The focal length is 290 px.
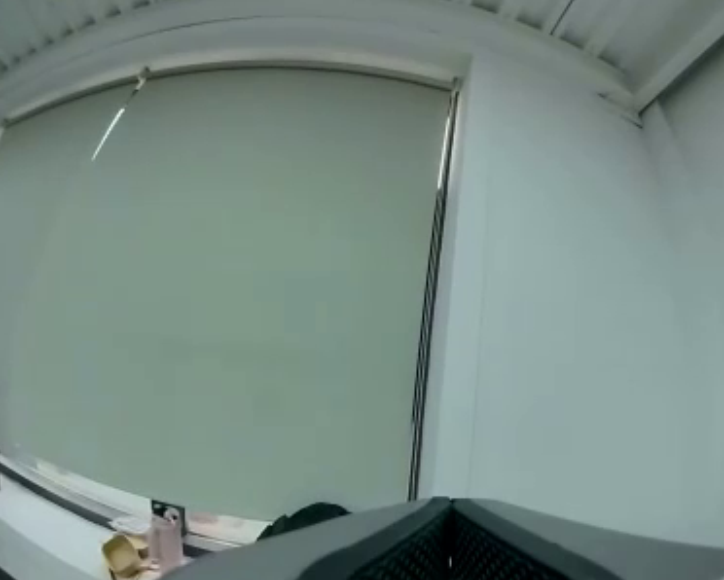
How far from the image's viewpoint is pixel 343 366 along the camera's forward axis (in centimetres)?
93.0

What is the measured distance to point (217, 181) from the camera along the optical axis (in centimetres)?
117.2

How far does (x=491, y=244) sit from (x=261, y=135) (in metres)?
1.035

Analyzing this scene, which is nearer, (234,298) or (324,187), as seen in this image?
(234,298)

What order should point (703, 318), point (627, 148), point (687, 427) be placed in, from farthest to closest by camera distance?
1. point (627, 148)
2. point (703, 318)
3. point (687, 427)

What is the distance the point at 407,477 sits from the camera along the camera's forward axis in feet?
2.648

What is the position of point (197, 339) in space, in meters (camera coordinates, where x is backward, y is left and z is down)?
(-0.973, 0.555, 0.144)

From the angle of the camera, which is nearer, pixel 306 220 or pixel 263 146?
pixel 306 220

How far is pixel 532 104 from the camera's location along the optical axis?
42.73 inches

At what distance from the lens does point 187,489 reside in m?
0.813

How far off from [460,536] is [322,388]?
2.877 feet

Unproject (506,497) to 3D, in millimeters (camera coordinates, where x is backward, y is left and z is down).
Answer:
(-582, -363, 544)

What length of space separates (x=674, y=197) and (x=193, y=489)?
2253 mm

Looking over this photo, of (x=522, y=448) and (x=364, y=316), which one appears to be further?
(x=364, y=316)

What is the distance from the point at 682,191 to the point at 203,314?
6.571ft

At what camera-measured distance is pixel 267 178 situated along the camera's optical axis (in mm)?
1167

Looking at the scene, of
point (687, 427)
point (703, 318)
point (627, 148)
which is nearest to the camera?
point (687, 427)

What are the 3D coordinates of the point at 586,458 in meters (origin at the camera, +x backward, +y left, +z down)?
(-0.596, -0.645, 0.479)

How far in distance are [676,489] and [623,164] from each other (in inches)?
56.26

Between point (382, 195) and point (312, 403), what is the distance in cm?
78.0

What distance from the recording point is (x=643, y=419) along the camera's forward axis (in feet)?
2.033

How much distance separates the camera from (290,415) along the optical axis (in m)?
0.884

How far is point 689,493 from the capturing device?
1.517 feet
